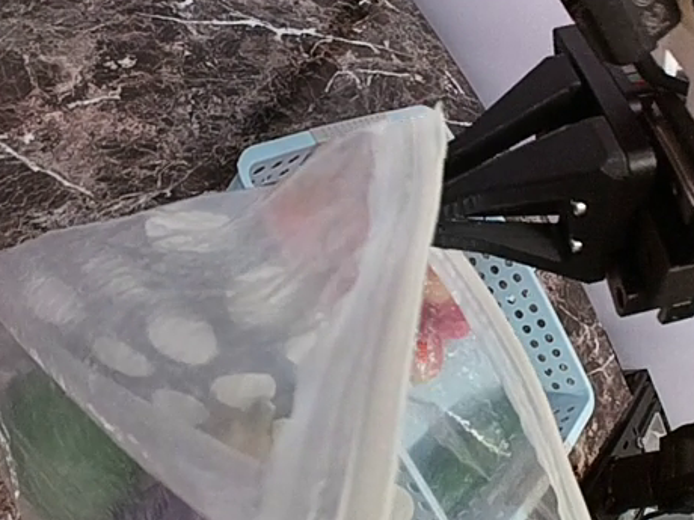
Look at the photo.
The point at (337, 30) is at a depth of 534 mm.
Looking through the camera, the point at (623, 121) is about 133 mm away.
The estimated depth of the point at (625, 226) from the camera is 146 mm.
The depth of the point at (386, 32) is 591 mm.
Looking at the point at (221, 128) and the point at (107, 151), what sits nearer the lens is the point at (107, 151).
